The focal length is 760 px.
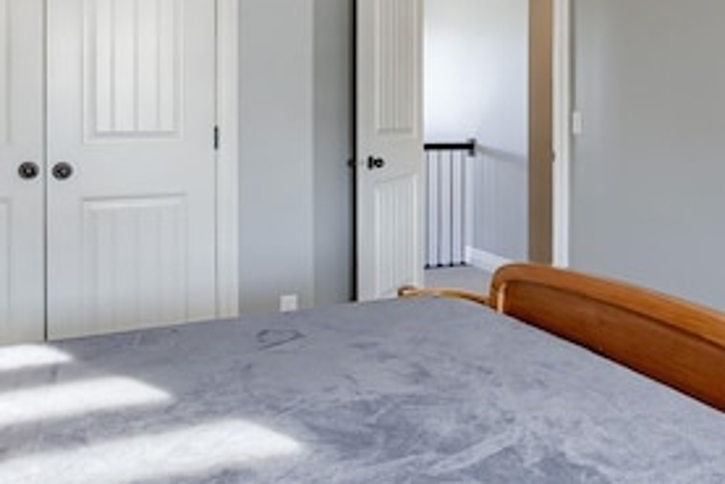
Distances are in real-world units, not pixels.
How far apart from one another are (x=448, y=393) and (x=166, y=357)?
541 millimetres

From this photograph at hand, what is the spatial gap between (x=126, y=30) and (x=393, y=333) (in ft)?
6.32

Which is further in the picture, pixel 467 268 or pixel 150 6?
pixel 467 268

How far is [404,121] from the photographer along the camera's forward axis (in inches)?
146

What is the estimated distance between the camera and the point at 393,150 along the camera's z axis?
3628 mm

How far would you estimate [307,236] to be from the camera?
3.30 metres

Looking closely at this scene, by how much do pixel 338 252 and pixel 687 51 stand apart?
5.78 ft

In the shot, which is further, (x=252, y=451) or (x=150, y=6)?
(x=150, y=6)

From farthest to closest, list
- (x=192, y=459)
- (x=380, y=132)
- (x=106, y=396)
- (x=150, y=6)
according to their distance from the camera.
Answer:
(x=380, y=132) → (x=150, y=6) → (x=106, y=396) → (x=192, y=459)

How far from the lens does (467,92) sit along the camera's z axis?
19.4 ft

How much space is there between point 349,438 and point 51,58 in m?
2.26

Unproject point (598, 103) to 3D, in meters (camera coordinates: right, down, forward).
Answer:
(1.13, -0.66, 3.45)

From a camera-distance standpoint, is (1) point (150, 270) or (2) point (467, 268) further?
(2) point (467, 268)

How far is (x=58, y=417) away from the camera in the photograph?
1203 millimetres

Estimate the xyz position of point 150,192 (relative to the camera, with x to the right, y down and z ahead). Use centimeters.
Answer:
(-80, -21, 306)

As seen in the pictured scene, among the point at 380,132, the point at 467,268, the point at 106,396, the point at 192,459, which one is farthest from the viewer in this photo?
the point at 467,268

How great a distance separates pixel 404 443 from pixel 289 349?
1.54 ft

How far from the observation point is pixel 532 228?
16.0 ft

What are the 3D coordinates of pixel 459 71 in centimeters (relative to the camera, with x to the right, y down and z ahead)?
(80, -139, 598)

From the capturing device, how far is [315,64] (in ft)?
10.5

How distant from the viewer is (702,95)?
9.38 feet

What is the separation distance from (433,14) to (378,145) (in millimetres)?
3248

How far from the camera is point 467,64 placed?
5.86m
